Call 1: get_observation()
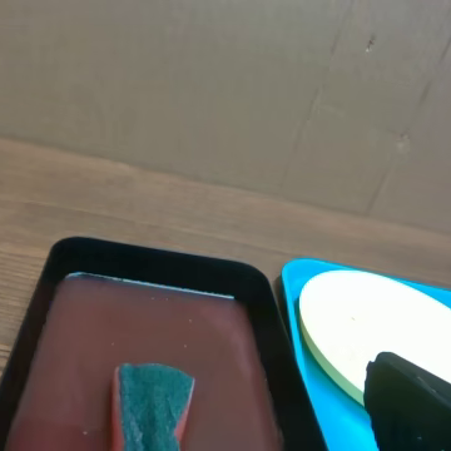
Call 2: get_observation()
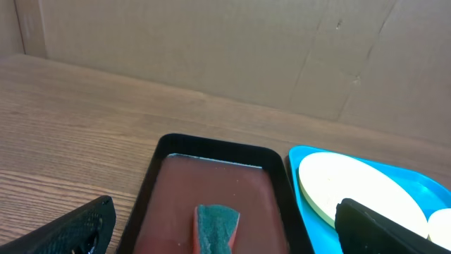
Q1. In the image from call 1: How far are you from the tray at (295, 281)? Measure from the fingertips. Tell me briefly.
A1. Distance from the fingertips to the tray at (295, 281): 35.6 cm.

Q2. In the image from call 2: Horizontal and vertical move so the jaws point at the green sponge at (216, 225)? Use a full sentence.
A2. Aligning the claw with the green sponge at (216, 225) in the tool frame takes 1.1 cm left and 13.2 cm down.

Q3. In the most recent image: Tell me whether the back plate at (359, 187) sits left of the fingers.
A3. no

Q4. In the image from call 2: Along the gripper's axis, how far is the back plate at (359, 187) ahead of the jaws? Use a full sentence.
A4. Along the tool axis, the back plate at (359, 187) sits beyond the tool tip by 23.4 cm.

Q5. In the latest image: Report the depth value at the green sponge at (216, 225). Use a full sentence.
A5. The range from the camera to the green sponge at (216, 225) is 24.7 cm.

